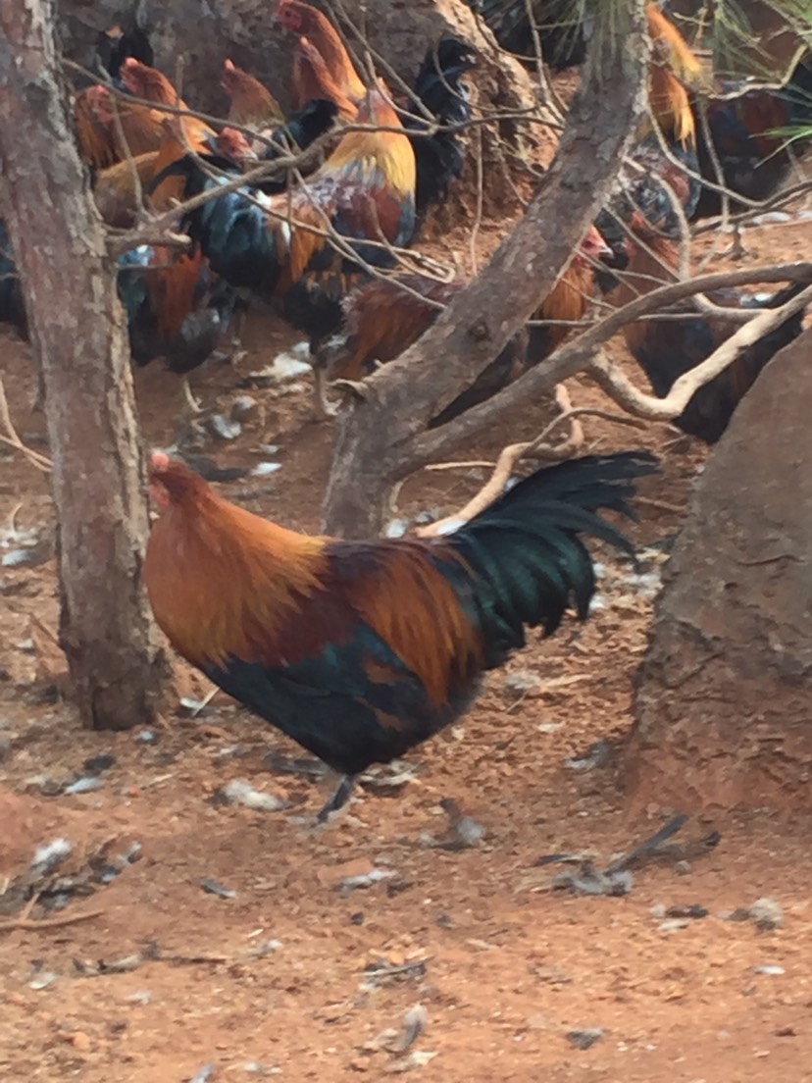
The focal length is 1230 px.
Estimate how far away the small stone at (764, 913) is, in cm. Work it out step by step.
Opposite edges: (748, 913), (784, 913)
Physical size: about 7.2 cm
Size in pixels = 784 - 748 = 36 px
Depth = focal length * physical size / size in pixels = 1230 * 7.2 / 36 = 246.0 cm
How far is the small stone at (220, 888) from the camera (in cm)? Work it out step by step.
Opposite edges: (200, 883), (236, 895)
Physical size: about 9.4 cm
Size in pixels = sqrt((236 - 200)^2 + (895 - 883)^2) = 38 px
Depth = focal length * physical size / size in pixels = 1230 * 9.4 / 38 = 304.3 cm
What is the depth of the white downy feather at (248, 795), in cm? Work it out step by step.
Opposite edges: (221, 788), (284, 806)
Physical size: about 18.7 cm
Size in pixels = sqrt((284 - 221)^2 + (806 - 788)^2) = 66 px
Depth = focal length * physical size / size in pixels = 1230 * 18.7 / 66 = 348.5 cm
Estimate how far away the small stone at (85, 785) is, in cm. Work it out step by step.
Opposite edges: (64, 789), (102, 784)
Physical size: about 11.1 cm
Size in pixels = sqrt((102 - 64)^2 + (789 - 784)^2) = 38 px
Depth = focal length * physical size / size in pixels = 1230 * 11.1 / 38 = 359.3 cm
